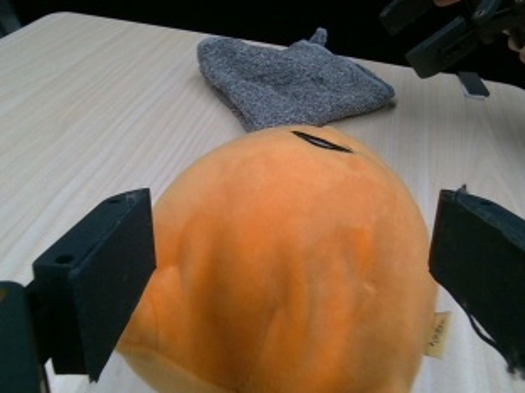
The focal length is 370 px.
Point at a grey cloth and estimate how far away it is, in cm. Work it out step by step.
Position in the image: (293, 86)
Edge pixels: (211, 86), (372, 73)
Span in the image = sqrt((372 - 211)^2 + (86 - 73)^2) = 162 px
Physical span: about 15.6 cm
Distance from the camera = focal length * physical span / span in the image = 370 * 15.6 / 162 = 35.6 cm
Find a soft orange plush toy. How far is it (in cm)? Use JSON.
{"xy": [285, 308], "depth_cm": 10.9}
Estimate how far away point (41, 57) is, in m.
0.406
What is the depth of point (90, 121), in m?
0.326
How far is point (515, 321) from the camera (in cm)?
7.0
